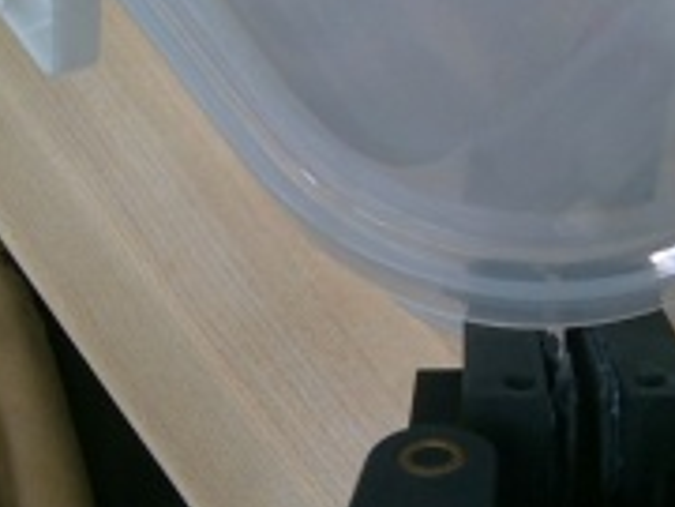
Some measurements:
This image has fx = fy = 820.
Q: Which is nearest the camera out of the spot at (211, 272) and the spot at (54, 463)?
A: spot at (211, 272)
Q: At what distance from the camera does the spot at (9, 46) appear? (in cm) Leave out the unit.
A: 26.9
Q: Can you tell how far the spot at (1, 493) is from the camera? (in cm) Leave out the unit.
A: 29.2
